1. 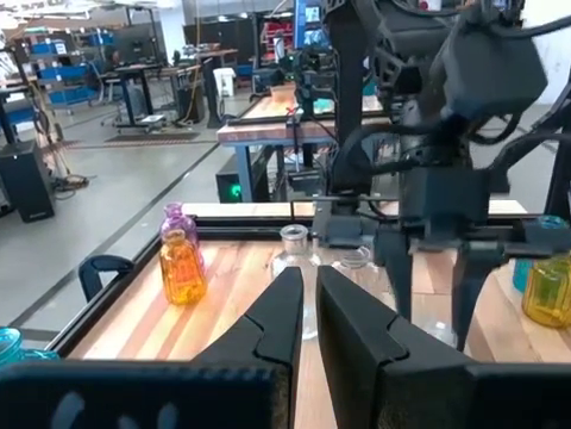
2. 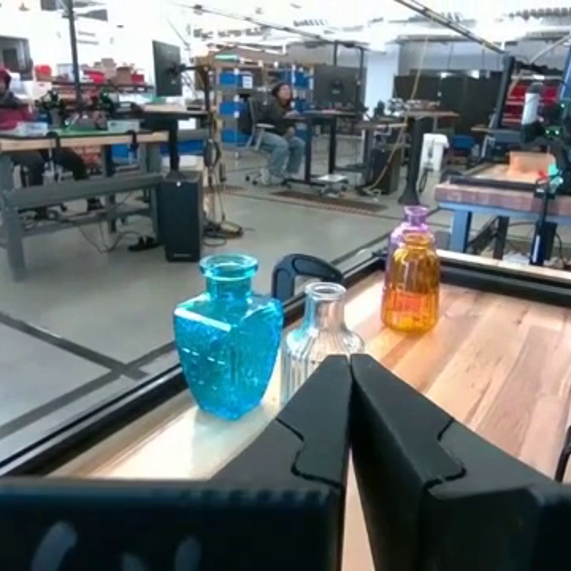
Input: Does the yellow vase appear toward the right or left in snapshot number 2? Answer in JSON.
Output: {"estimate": "right"}
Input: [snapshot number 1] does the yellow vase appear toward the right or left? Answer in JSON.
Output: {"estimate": "left"}
